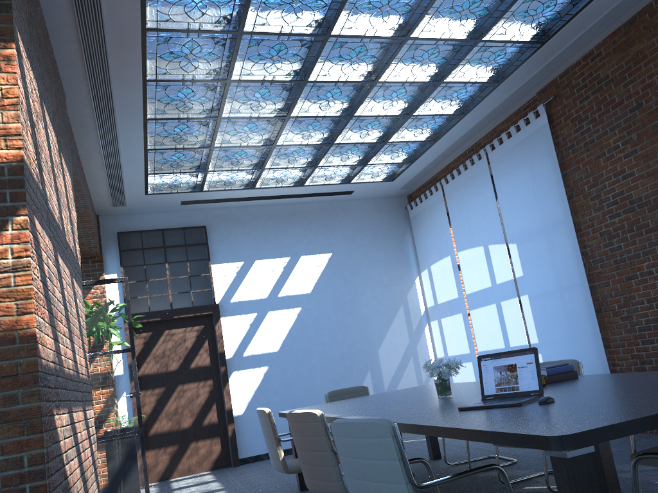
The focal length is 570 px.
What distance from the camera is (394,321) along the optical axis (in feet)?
31.8

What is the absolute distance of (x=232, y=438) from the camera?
27.6 feet

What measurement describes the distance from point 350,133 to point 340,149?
1.62 ft

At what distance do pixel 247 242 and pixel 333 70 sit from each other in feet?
13.7

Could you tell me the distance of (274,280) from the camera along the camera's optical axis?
30.3 ft

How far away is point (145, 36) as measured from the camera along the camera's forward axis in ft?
15.1

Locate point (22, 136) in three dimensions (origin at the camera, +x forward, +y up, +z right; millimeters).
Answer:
(2747, 641, -1477)

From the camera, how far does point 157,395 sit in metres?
8.39

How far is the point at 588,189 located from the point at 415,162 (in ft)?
9.56

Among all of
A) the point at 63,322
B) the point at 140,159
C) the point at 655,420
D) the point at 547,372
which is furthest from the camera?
the point at 140,159

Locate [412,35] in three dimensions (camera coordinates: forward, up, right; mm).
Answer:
(5224, 2145, 769)

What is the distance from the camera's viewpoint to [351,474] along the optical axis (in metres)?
2.60

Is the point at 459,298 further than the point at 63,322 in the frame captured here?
Yes

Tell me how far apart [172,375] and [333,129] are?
171 inches

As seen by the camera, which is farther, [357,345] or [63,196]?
[357,345]

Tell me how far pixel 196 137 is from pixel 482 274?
436 cm

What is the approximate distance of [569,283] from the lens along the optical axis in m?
6.55

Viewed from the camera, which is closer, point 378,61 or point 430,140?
point 378,61

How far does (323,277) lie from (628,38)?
5500 millimetres

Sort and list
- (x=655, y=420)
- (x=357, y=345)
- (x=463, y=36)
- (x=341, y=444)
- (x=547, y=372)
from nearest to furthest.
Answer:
1. (x=655, y=420)
2. (x=341, y=444)
3. (x=547, y=372)
4. (x=463, y=36)
5. (x=357, y=345)

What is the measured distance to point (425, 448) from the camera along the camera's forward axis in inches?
283

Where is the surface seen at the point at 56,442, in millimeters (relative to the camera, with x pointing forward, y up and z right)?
(2795, -852, -1336)

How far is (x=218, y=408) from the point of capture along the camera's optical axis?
8599mm
